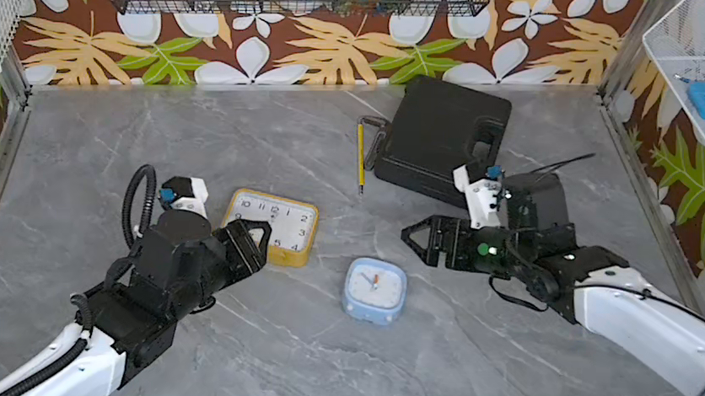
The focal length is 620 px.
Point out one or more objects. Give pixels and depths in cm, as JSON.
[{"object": "yellow pencil", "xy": [362, 136], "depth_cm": 115.0}]
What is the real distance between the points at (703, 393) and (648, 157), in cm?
83.3
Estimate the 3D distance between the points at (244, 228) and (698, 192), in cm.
77.2
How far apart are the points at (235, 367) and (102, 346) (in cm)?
36.1
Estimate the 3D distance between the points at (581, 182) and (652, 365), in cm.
60.0
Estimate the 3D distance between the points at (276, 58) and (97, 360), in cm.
78.1
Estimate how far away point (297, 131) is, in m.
1.176
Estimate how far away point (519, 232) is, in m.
0.699
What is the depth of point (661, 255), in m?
1.011
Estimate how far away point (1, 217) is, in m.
1.049
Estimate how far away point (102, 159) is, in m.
1.125
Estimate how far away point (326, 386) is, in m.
0.869
